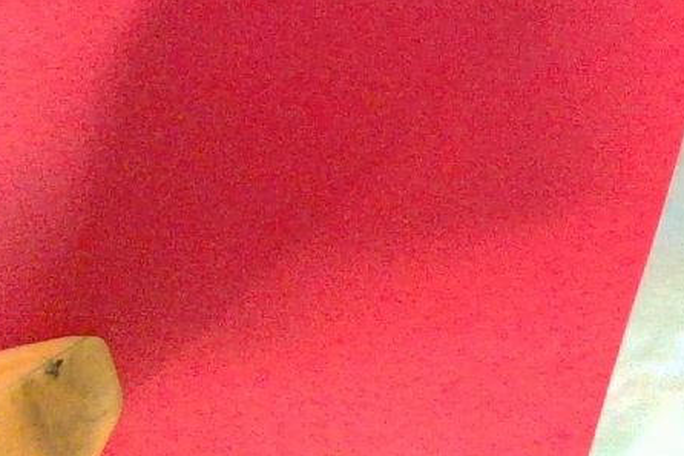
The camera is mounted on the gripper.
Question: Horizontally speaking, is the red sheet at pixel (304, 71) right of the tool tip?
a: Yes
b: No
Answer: b: No

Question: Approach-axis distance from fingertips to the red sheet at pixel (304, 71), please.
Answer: 2.0 centimetres

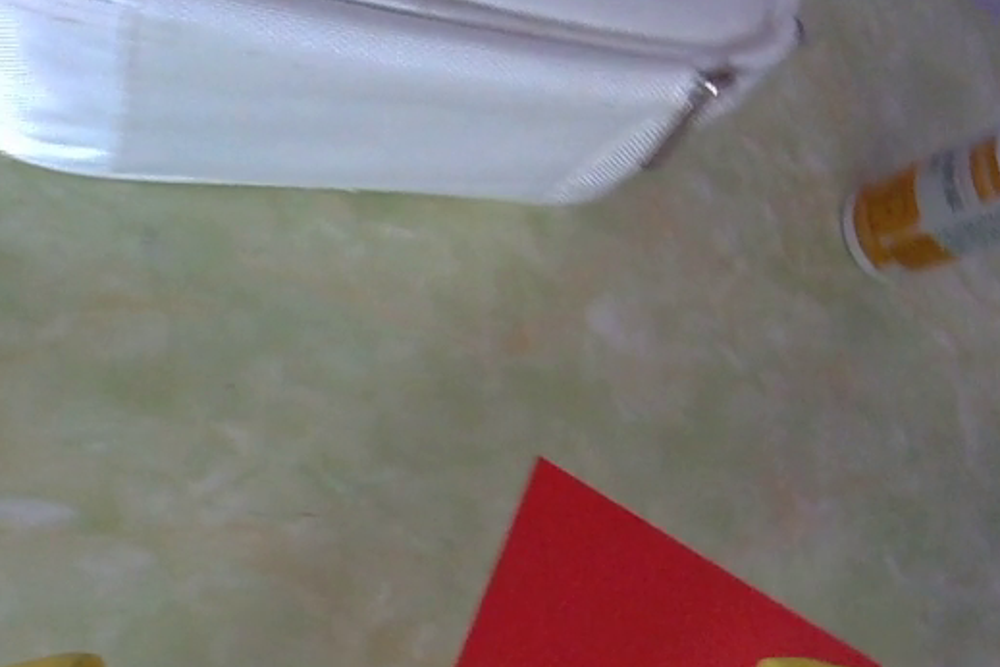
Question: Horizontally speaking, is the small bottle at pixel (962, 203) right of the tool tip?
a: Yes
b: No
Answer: a: Yes

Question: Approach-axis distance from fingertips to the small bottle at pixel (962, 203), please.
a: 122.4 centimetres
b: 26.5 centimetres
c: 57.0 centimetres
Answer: b: 26.5 centimetres

